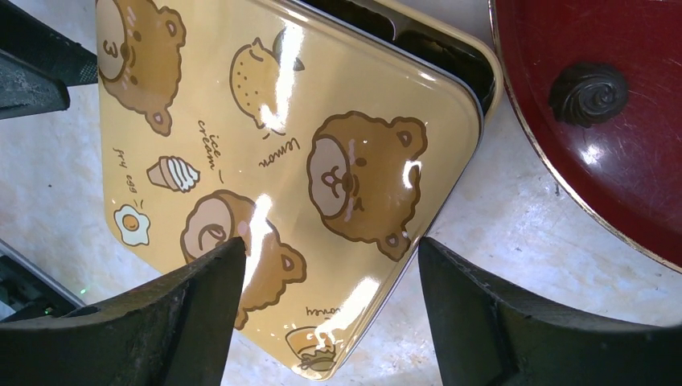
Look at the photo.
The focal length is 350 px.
Operator: Taking x to grow rightward, would the offset dx = x_centre - x_object for the red plate at (614, 161) be positive or negative? Return JSON.
Robot: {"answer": "negative"}
Operator: Suppose you trimmed away the left half of the picture. Would most of the red plate at (614, 161) remain? Return JSON.
Robot: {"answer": "yes"}
